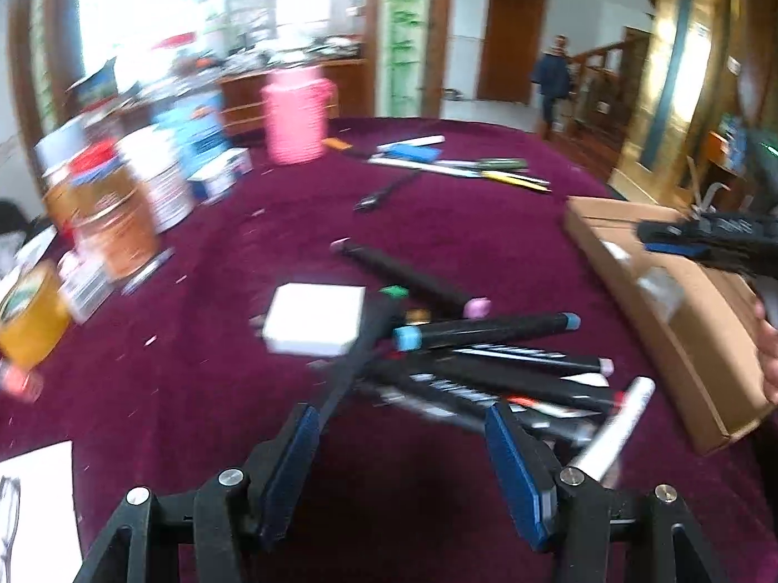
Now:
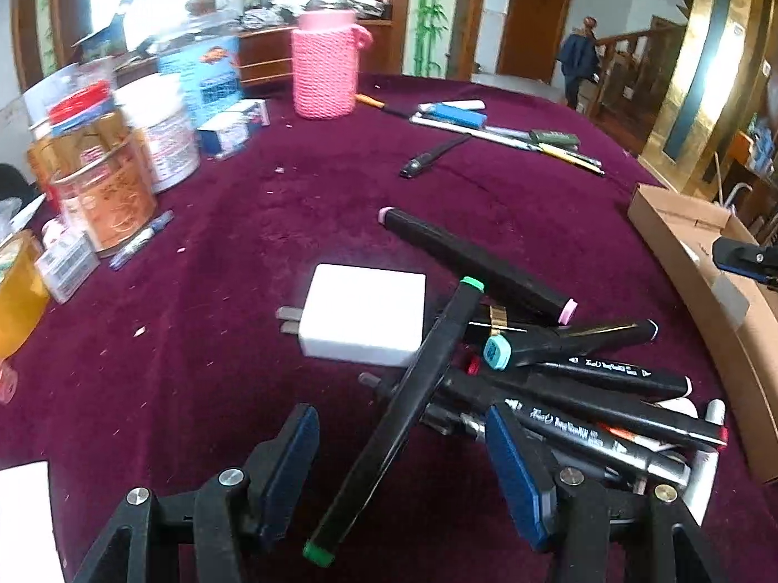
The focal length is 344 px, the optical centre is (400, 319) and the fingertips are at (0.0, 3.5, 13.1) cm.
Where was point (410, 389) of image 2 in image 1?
[341, 369]
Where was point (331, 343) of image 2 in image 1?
[288, 341]
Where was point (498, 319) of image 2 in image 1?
[423, 318]
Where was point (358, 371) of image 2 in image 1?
[307, 361]
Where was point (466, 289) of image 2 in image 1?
[388, 295]
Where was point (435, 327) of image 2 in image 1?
[365, 325]
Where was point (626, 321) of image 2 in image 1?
[546, 315]
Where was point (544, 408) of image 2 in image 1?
[453, 383]
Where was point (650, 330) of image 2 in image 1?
[563, 319]
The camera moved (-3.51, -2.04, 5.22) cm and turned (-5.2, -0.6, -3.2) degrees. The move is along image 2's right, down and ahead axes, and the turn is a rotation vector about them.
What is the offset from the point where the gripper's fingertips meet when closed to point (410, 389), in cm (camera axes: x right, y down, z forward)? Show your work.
Same point in image 1: (341, 369)
Lens distortion: small
With the camera's turn undone = (341, 369) rotated by (5.2, 0.6, 3.2) degrees = (343, 334)
Shift in x = 343 - 410 = -67 px
Pixels from centre = 343 - 400 = -57 px
Depth = (focal length * move right - pixels from centre * move ahead) / shift = (344 * (-3.51) - (-57) * 5.22) / (-67) = (-1207.44 - (-297.54)) / (-67) = -909.9 / (-67) = 13.6 cm
Right of the camera = (x - centre x) * depth / focal length = (410 - 400) * 13.6 / 344 = 0.4 cm
Down from the camera = (y - centre y) * depth / focal length = (389 - 319) * 13.6 / 344 = 2.8 cm
Offset = (right, down, depth) - fingertips = (0.4, 2.8, 13.6) - (0.0, 3.5, 13.1) = (0.4, -0.7, 0.5) cm
Between the fingers? maybe
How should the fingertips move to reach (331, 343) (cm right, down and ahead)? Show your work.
Same point in image 1: (288, 341)
Lens distortion: small
With the camera's turn undone = (288, 341) rotated by (5.2, 0.6, 3.2) degrees = (292, 304)
Shift in x = 292 - 331 = -39 px
Pixels from centre = 292 - 400 = -108 px
Depth = (focal length * move right - pixels from centre * move ahead) / shift = (344 * (-3.51) - (-108) * 5.22) / (-39) = (-1207.44 - (-563.76)) / (-39) = -643.68 / (-39) = 16.5 cm
Right of the camera = (x - centre x) * depth / focal length = (331 - 400) * 16.5 / 344 = -3.3 cm
Down from the camera = (y - centre y) * depth / focal length = (343 - 319) * 16.5 / 344 = 1.2 cm
Offset = (right, down, depth) - fingertips = (-3.3, 1.2, 16.5) - (0.0, 3.5, 13.1) = (-3.3, -2.3, 3.4) cm
Between the fingers? no
